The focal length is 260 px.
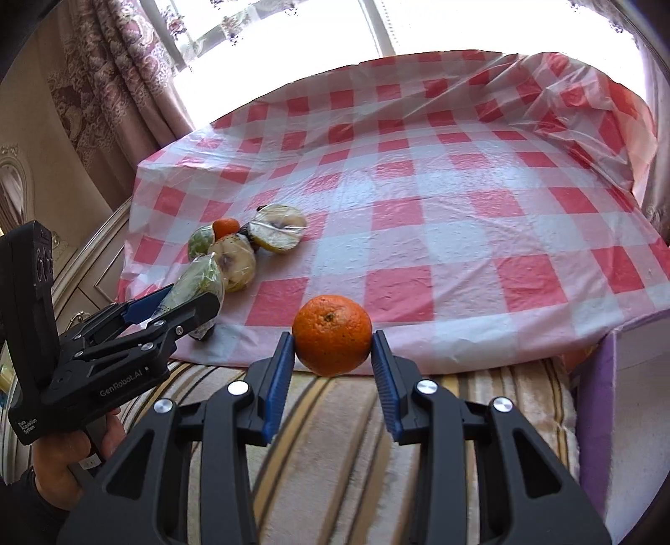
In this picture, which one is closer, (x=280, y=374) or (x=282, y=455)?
(x=280, y=374)

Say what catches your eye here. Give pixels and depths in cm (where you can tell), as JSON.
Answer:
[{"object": "striped cushion", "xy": [335, 439], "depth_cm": 12.4}, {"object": "cabinet", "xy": [79, 285]}, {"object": "dark fruit", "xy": [204, 333]}]

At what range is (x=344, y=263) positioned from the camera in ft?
0.803

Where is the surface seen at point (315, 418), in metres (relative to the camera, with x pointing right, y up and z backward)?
(-0.011, -0.086, -0.140)

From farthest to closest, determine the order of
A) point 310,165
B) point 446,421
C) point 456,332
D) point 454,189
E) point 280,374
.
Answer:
point 310,165, point 454,189, point 456,332, point 280,374, point 446,421

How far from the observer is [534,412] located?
0.106 m

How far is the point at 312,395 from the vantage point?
0.158m

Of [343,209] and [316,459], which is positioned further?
[343,209]

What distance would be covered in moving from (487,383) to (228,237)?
27.4 cm

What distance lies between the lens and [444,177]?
0.293 meters

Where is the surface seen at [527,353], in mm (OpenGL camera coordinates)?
(129, -51, -131)

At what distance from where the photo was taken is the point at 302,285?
0.801ft

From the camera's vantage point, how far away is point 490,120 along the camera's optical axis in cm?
38.7

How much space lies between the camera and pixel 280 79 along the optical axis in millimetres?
558

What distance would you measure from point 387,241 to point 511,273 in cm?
12.1

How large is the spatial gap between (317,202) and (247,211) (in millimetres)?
140

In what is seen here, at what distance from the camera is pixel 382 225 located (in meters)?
0.265

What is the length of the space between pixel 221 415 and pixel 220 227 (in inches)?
11.64
